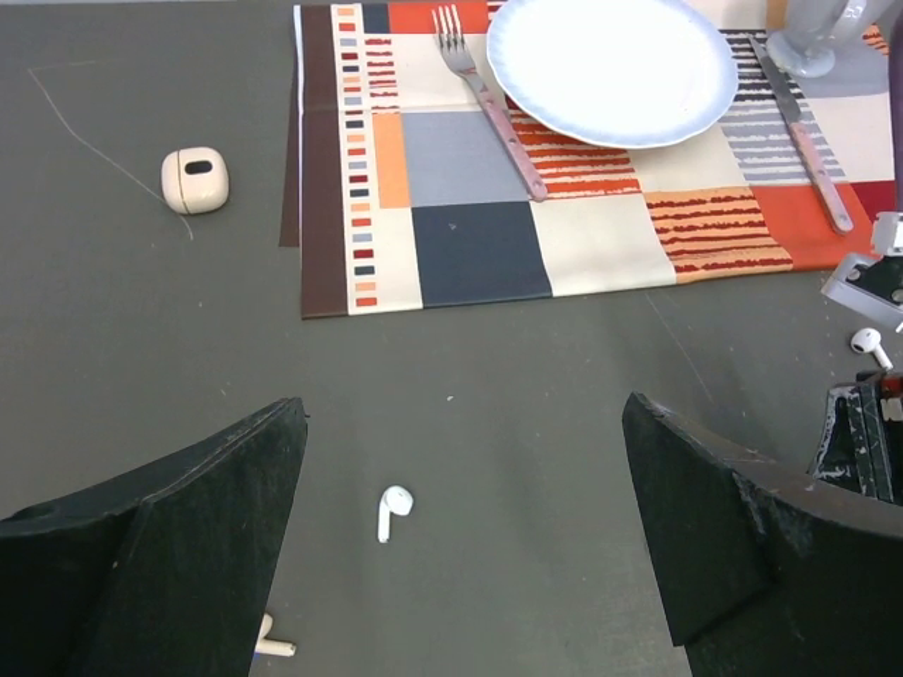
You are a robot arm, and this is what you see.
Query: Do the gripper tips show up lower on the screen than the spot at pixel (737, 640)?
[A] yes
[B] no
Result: [B]
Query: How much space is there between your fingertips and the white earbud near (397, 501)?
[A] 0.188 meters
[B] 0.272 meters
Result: [A]
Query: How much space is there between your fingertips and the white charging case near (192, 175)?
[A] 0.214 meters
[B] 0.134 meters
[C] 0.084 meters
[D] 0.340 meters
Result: [D]
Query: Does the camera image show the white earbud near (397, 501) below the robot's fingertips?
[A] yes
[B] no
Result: [A]
